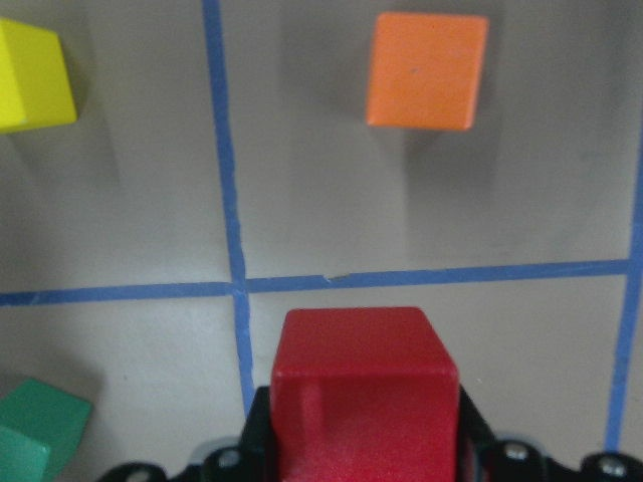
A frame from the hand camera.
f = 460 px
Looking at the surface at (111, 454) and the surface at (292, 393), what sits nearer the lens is the surface at (292, 393).
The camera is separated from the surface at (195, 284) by thirty centimetres.
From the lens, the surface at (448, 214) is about twenty-eight centimetres away.
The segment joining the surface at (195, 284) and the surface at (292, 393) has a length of nineteen centimetres.
